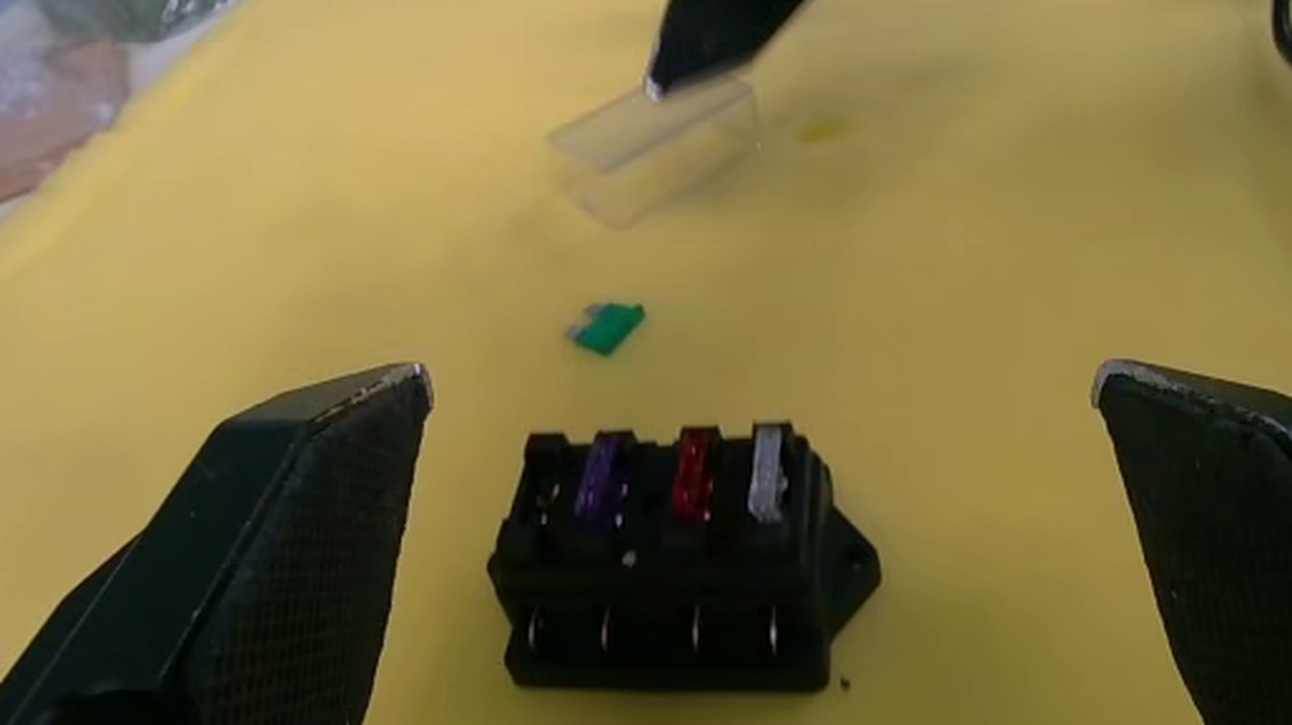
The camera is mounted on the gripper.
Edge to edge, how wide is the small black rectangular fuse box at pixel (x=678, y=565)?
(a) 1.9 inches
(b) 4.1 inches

(a)

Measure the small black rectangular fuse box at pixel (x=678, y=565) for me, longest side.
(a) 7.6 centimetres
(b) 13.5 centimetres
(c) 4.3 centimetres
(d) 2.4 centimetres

(a)

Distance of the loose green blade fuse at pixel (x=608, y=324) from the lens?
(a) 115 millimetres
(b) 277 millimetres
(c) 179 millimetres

(b)

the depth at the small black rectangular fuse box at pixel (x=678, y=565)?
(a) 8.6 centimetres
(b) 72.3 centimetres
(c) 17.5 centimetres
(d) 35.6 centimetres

(c)

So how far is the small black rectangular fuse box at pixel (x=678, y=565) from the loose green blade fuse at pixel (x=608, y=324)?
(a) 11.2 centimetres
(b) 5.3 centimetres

(a)

